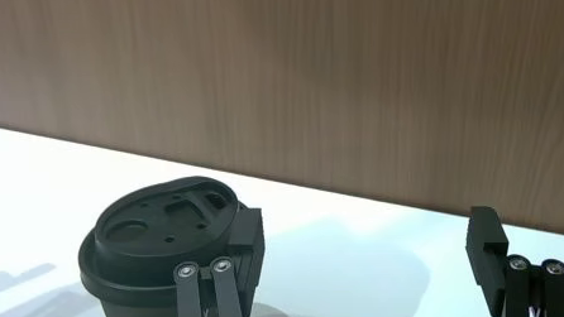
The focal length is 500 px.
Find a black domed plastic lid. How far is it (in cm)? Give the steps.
Position in the image: (162, 225)
Opposite edges: (87, 289), (224, 186)
Size in pixels = √((224 − 87)² + (289 − 186)²) = 171 px
Physical size ≈ 8.3 cm
Depth = focal length × physical size / size in pixels = 500 × 8.3 / 171 = 24.3 cm
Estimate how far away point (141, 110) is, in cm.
53.2
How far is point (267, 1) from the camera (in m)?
0.436
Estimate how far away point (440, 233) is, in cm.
42.6
